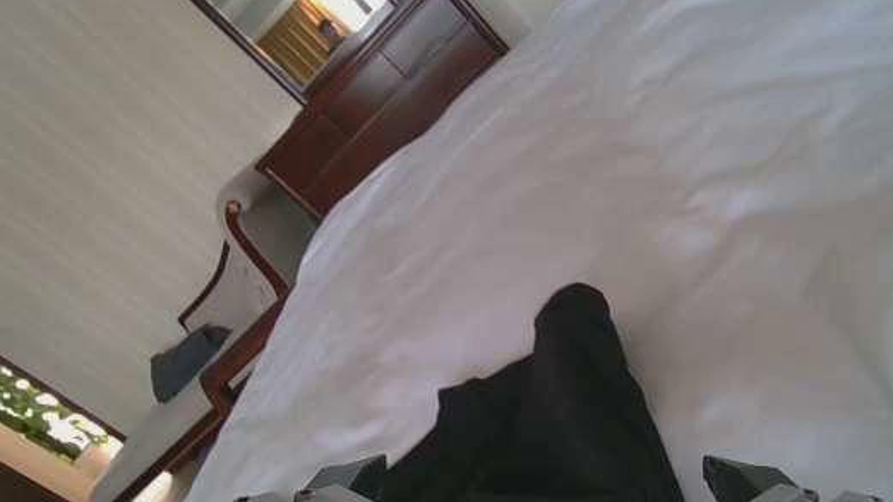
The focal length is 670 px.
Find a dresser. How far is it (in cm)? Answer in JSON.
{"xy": [377, 96], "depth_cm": 273.4}
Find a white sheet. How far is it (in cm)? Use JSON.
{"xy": [785, 131], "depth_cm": 37.1}
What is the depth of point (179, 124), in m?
3.150
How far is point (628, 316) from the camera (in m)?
0.359
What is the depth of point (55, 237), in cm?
334.0
